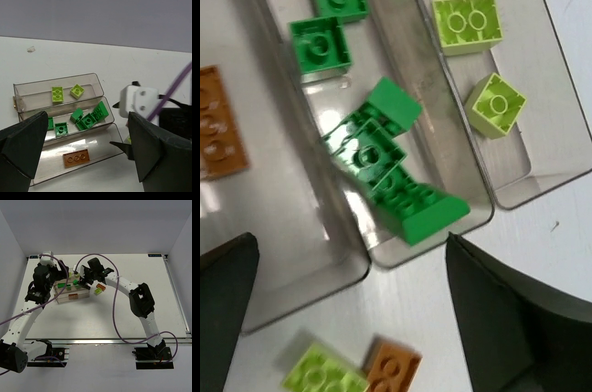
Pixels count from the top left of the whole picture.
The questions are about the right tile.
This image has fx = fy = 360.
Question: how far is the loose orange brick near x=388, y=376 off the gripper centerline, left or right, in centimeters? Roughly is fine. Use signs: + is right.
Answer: 2

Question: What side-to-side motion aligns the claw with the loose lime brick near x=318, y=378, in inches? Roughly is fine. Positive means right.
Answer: -1

